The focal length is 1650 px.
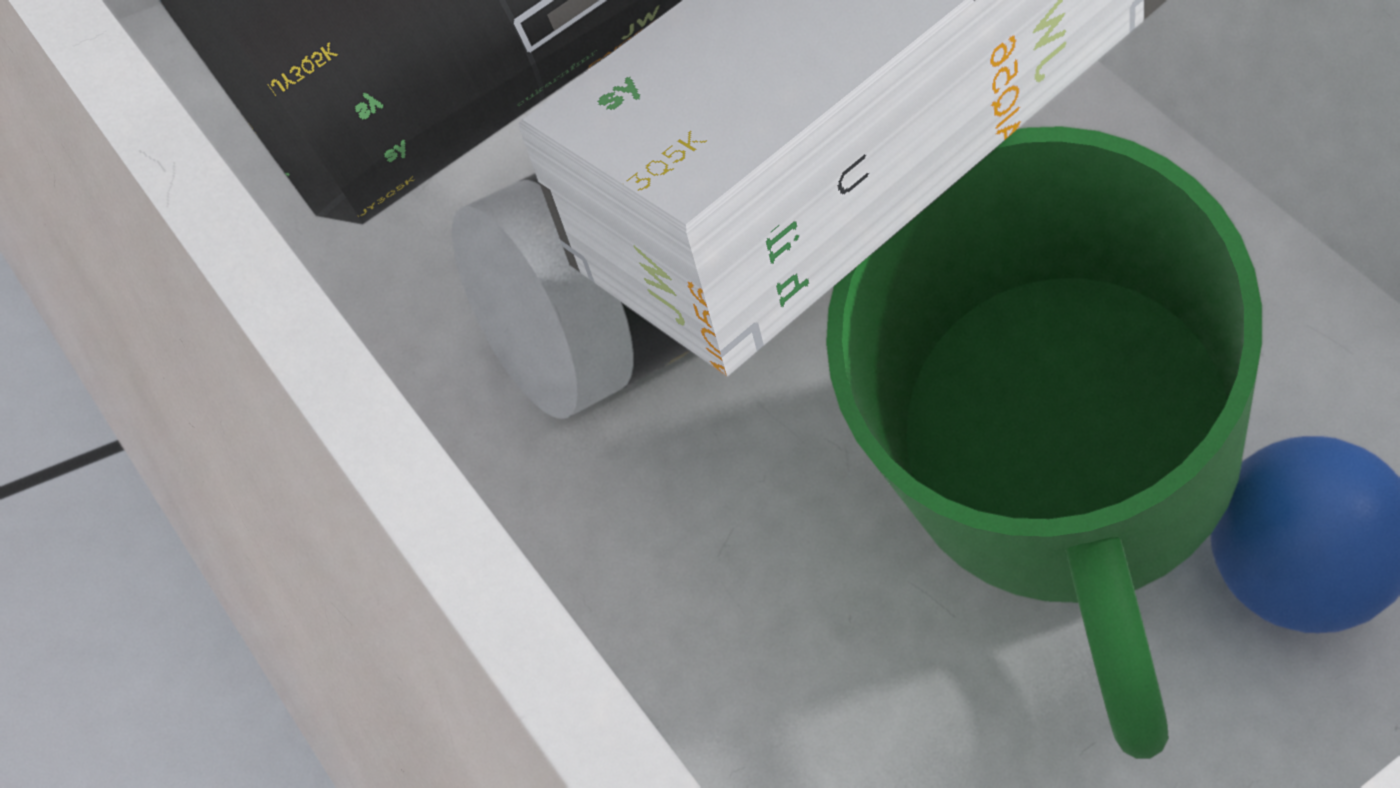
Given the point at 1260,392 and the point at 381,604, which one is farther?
the point at 1260,392

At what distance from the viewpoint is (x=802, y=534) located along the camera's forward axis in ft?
1.241

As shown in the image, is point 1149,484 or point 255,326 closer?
point 255,326

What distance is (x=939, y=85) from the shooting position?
0.914 ft

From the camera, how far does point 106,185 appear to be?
9.03 inches

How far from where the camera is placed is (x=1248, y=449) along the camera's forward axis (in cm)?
39.9

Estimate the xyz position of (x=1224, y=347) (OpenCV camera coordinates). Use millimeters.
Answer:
(106, -9, 334)

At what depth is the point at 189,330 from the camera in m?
0.227

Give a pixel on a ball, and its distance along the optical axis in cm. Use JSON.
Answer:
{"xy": [1312, 535], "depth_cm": 33.9}

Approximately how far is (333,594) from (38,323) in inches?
8.62

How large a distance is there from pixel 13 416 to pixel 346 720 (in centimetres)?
16.2

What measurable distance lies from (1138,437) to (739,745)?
0.109 meters

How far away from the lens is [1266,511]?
345 millimetres

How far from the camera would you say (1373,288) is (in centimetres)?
43.3

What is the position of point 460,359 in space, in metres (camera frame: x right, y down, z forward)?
(-0.059, -0.008, 0.405)

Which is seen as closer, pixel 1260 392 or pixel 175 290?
pixel 175 290

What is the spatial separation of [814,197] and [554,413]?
13.3cm

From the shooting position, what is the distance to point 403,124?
28.0 cm
